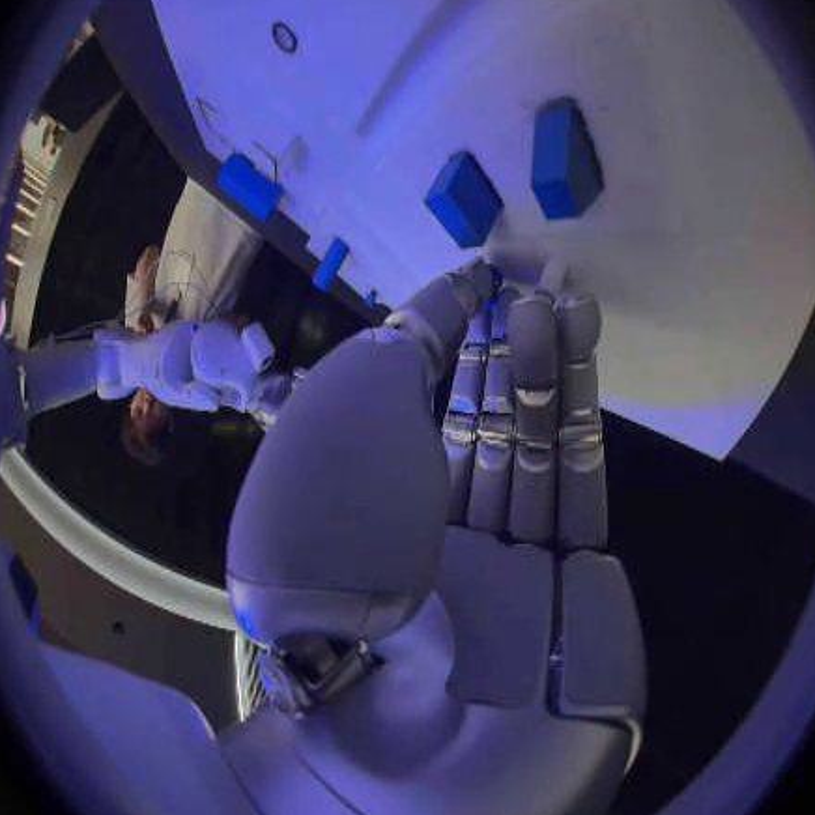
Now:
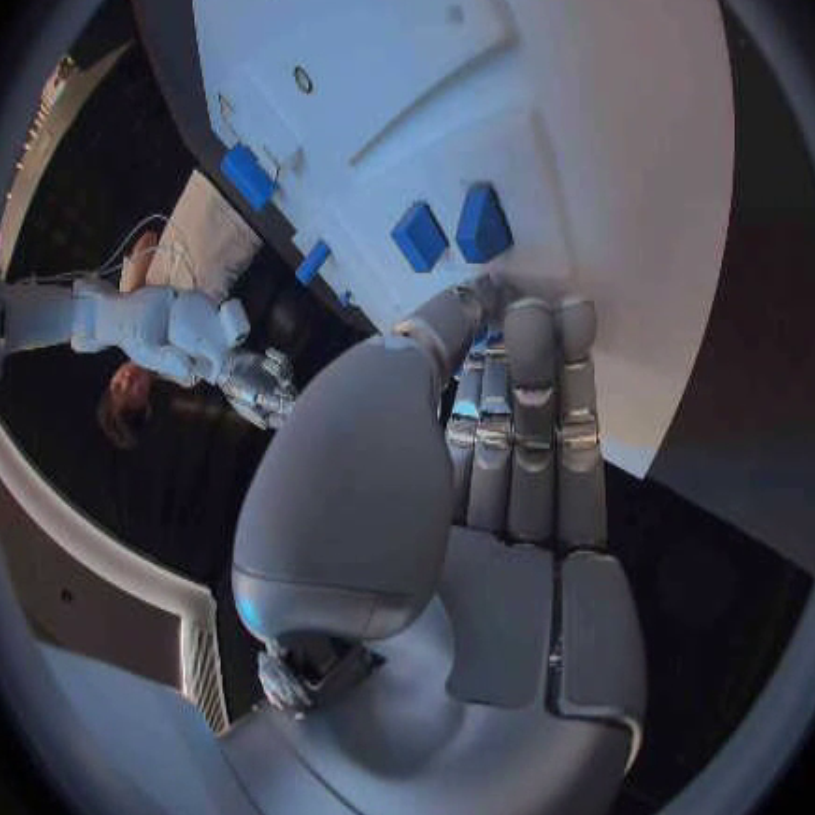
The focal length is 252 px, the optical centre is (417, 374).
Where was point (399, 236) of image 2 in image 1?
[436, 201]
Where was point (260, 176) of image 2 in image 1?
[260, 182]
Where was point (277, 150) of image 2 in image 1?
[271, 143]
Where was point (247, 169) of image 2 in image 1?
[246, 179]
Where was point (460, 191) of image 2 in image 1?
[524, 119]
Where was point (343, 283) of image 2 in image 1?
[366, 281]
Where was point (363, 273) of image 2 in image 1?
[389, 266]
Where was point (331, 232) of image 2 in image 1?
[347, 225]
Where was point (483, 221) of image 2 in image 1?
[572, 153]
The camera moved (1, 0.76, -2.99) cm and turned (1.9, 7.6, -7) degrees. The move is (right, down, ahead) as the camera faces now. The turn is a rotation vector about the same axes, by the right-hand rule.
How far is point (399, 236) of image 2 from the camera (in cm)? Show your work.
In image 1: (436, 201)
Lens distortion: too large to triangulate
Depth by eye ≈ 10.3 cm
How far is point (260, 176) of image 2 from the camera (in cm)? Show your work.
In image 1: (260, 182)
Lens distortion: too large to triangulate
Depth by eye ≈ 18.7 cm
